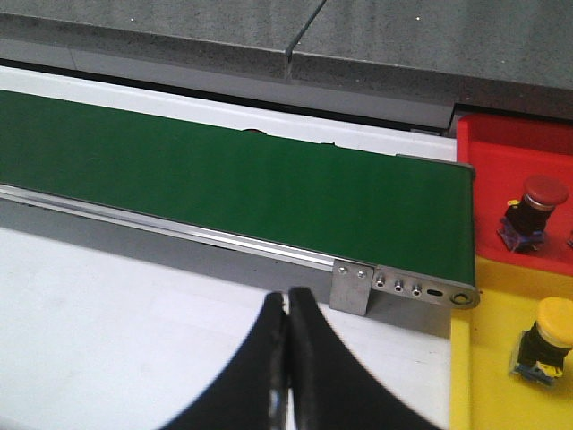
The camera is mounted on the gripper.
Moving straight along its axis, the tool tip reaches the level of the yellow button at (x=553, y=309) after 7 inches.
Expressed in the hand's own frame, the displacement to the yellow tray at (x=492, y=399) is 6 inches to the right, 7 inches down and 7 inches forward.
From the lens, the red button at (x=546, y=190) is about 16 inches away.
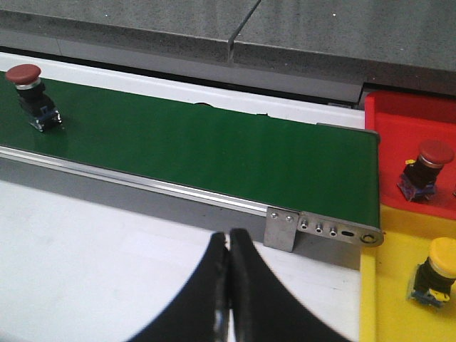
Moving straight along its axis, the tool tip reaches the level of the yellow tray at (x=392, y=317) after 7 inches.
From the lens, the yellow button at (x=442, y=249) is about 12 inches away.
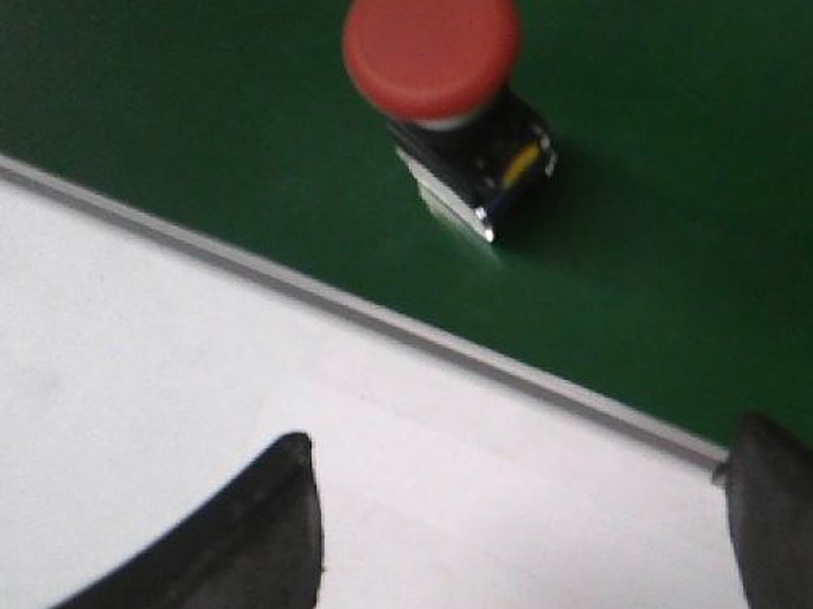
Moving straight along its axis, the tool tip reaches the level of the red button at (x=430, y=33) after 3 inches.
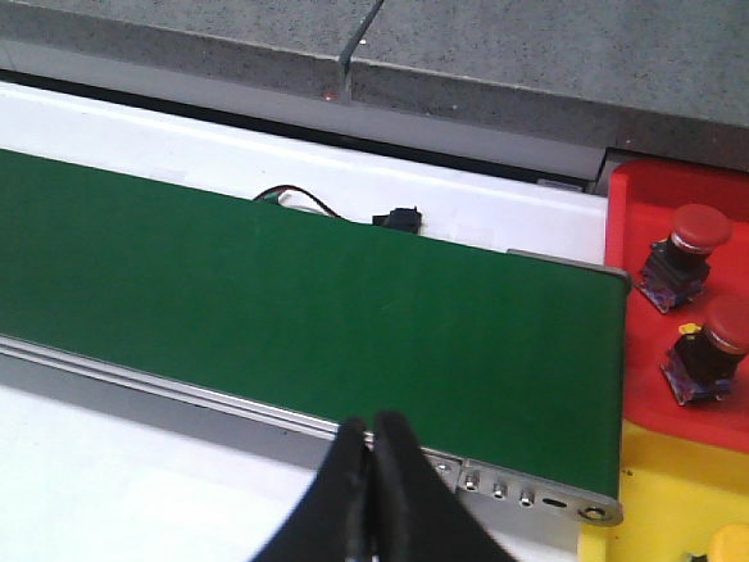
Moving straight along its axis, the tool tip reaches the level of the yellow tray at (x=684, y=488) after 9 inches.
